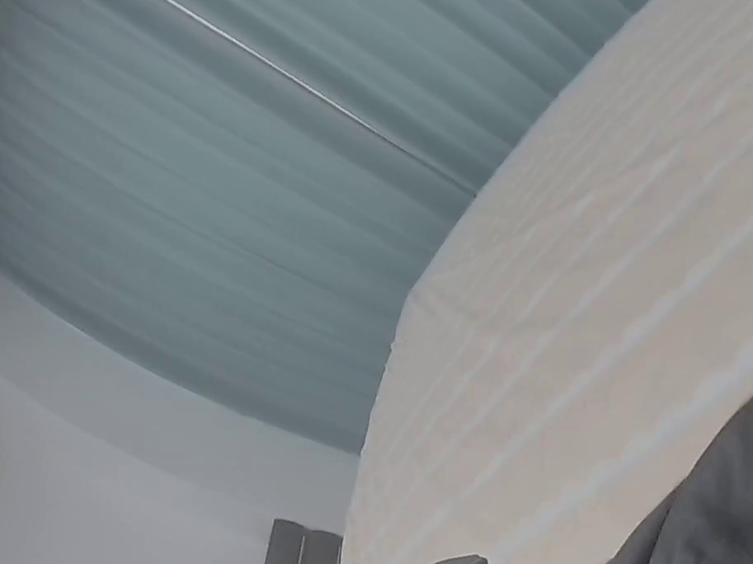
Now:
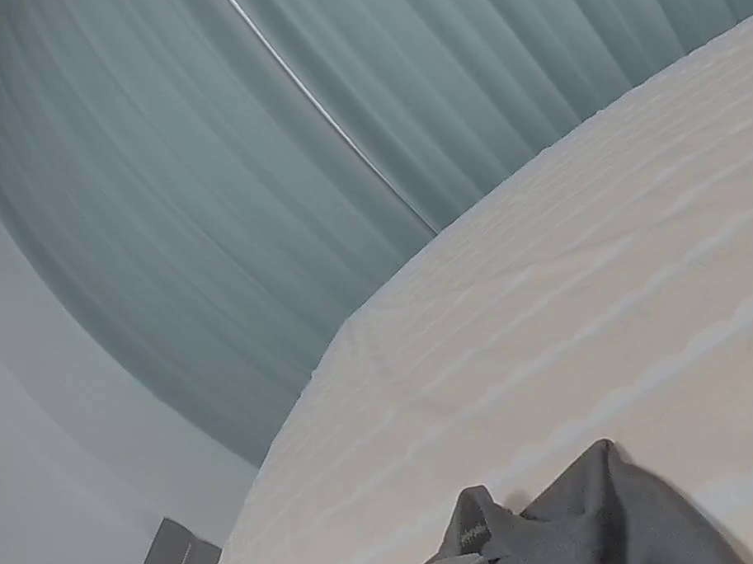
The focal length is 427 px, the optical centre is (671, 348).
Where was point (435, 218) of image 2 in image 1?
[469, 178]
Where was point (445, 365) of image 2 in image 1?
[535, 291]
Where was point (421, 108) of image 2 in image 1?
[432, 79]
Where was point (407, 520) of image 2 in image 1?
[538, 413]
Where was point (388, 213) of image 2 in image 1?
[423, 185]
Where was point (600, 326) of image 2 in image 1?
[673, 221]
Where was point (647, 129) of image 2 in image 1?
[665, 51]
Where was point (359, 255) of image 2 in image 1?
[404, 232]
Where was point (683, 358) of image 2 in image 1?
[750, 226]
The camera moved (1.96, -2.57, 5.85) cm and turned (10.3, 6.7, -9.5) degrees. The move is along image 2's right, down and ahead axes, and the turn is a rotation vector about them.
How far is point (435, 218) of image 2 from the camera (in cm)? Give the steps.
In image 1: (469, 178)
Lens distortion: too large to triangulate
Depth by eye ≈ 127.2 cm
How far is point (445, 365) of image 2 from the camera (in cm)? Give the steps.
In image 1: (535, 291)
Lens distortion: too large to triangulate
Depth by eye ≈ 36.1 cm
